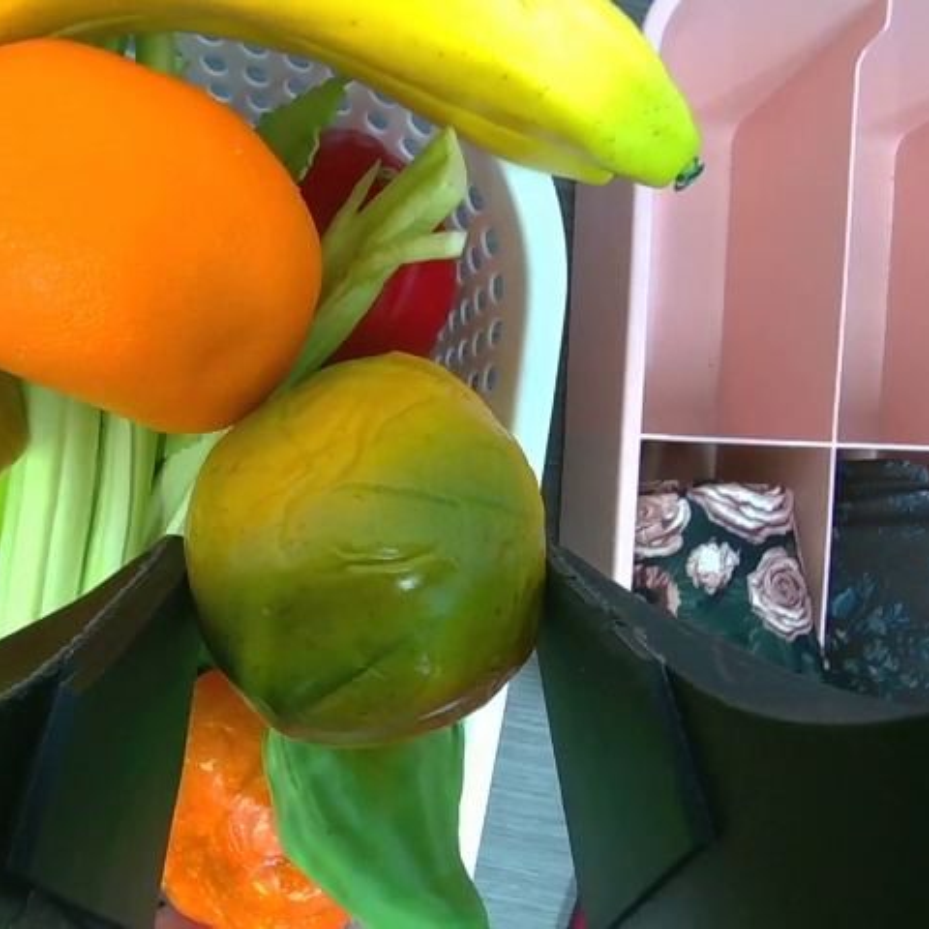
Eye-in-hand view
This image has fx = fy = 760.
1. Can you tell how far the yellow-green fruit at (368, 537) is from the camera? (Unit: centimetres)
10.4 centimetres, roughly.
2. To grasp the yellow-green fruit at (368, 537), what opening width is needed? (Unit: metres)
Around 0.057 metres, I'd say.
